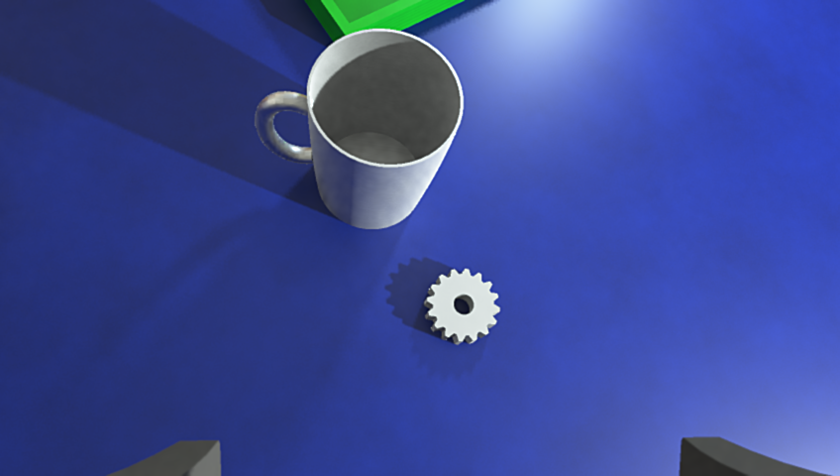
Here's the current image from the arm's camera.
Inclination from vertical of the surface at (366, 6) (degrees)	90
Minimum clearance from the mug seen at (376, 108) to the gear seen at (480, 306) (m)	0.044
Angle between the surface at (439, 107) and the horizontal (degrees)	88
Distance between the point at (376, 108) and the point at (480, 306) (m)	0.139
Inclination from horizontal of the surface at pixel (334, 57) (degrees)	89
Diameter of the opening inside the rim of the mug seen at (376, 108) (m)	0.076
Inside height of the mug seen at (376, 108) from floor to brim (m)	0.103
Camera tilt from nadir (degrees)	20
